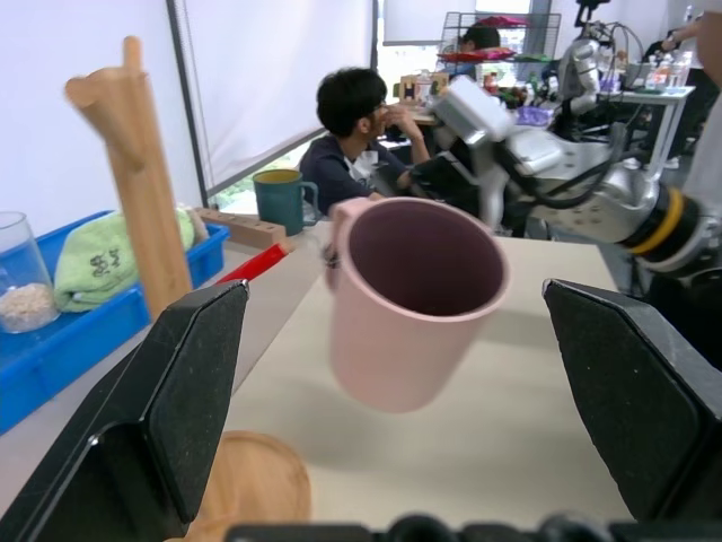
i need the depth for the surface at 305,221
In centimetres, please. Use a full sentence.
In this image, the depth of the surface at 305,221 is roughly 79.2 centimetres.

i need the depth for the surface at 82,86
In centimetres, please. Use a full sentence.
The surface at 82,86 appears at a camera distance of 17.7 centimetres.

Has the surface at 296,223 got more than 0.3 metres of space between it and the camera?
yep

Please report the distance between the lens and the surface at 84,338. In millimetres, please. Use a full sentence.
The distance from the camera to the surface at 84,338 is 440 millimetres.

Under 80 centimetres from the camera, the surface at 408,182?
yep

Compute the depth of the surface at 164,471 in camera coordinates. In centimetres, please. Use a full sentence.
The z-distance from the camera to the surface at 164,471 is 6.3 centimetres.

